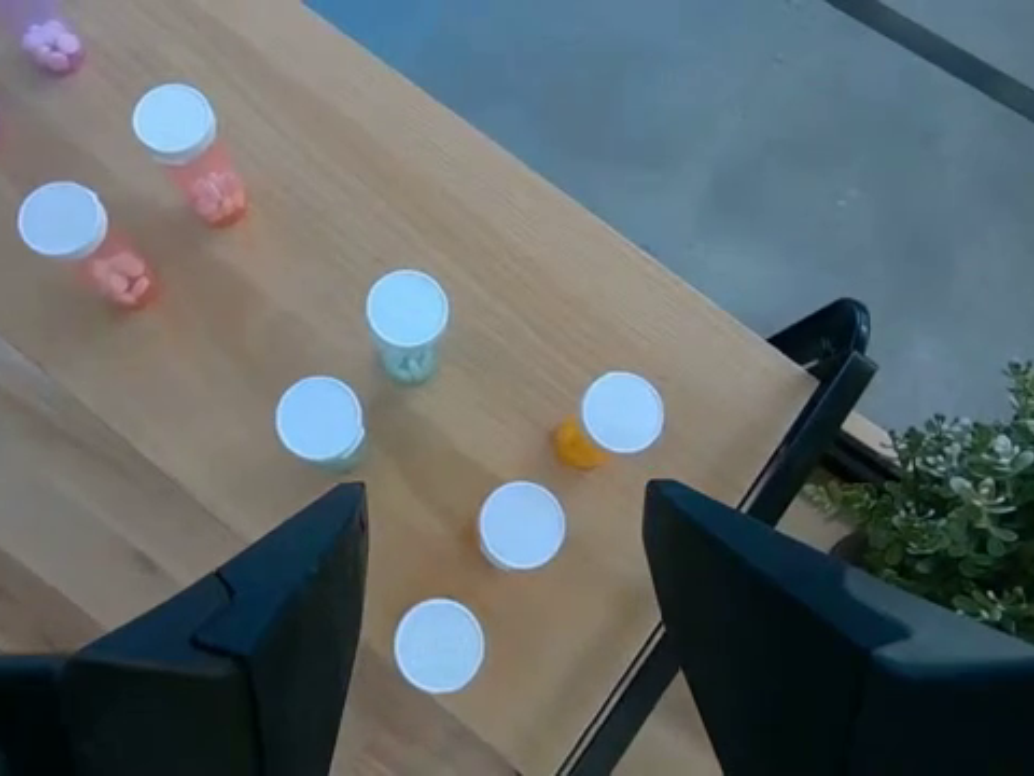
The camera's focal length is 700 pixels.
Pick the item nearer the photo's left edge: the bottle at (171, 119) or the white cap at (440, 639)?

The bottle

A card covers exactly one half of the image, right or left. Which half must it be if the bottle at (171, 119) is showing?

Right

